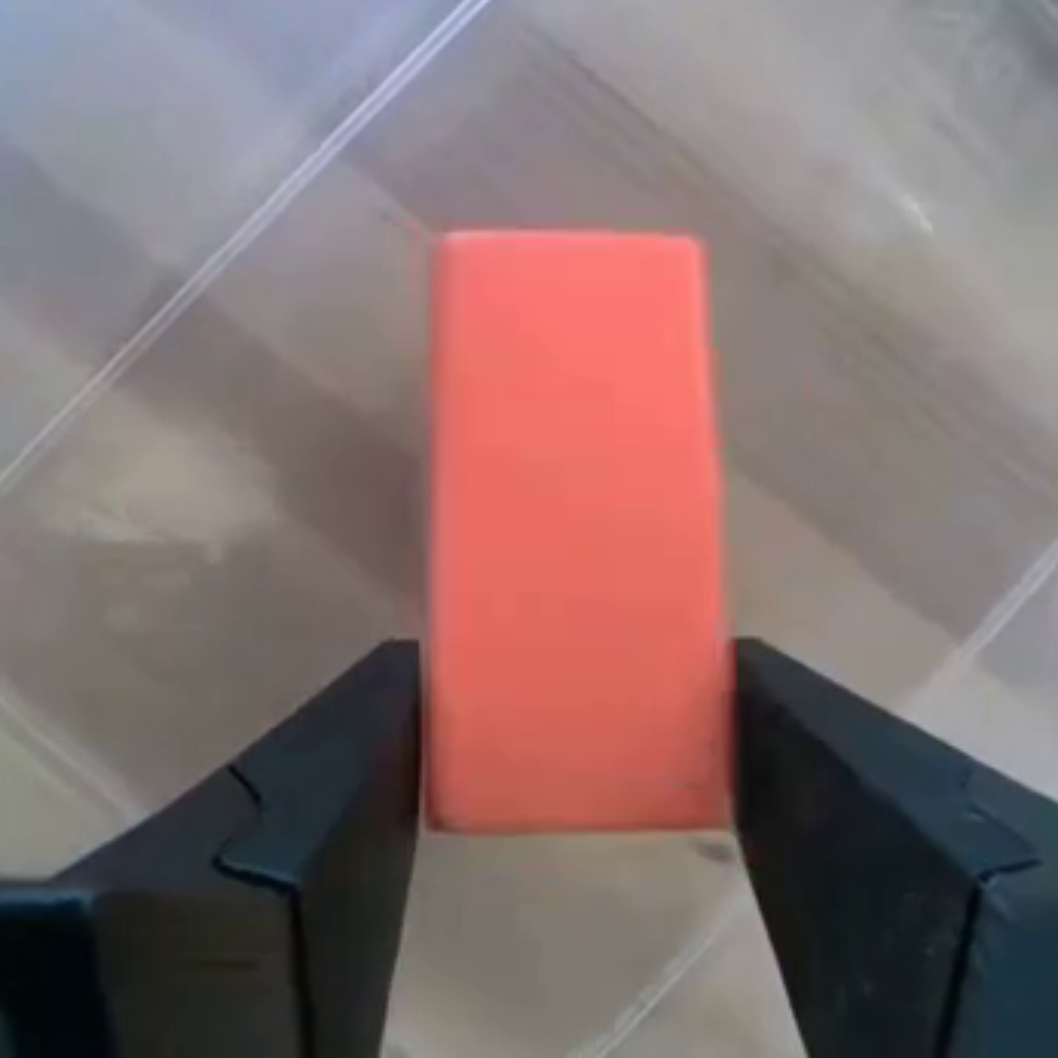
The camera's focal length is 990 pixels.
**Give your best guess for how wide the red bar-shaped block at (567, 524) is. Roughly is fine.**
about 3 centimetres

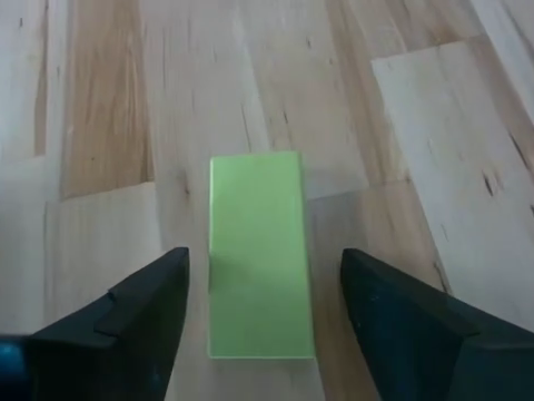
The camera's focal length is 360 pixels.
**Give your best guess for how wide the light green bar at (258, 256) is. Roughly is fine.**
about 3 centimetres

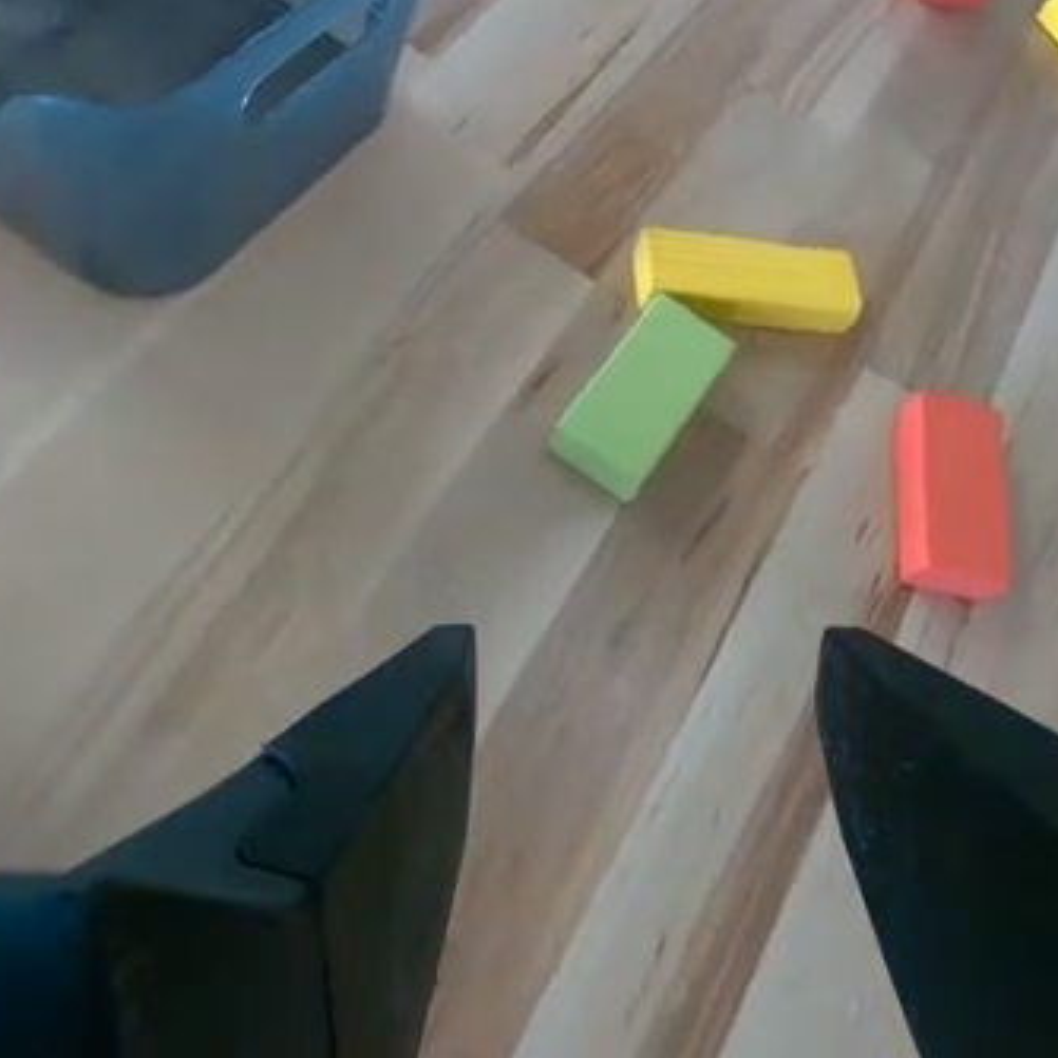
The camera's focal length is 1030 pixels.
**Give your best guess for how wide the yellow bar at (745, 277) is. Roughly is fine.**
about 3 centimetres

